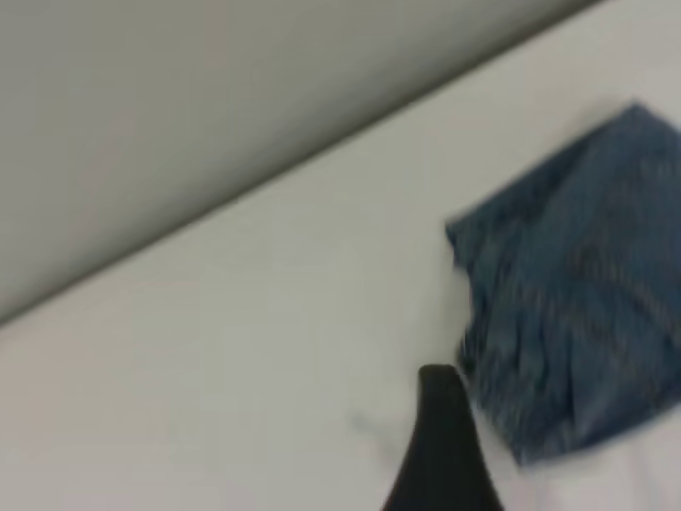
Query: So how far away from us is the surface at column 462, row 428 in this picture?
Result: I'd estimate 101 mm.
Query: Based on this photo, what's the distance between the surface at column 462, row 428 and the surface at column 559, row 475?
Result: Around 426 mm, point to point.
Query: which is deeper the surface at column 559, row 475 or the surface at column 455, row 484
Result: The surface at column 559, row 475 is deeper.
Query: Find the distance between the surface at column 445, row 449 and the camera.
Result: That's 95 mm.
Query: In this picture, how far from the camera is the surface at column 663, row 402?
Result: Roughly 459 mm from the viewpoint.
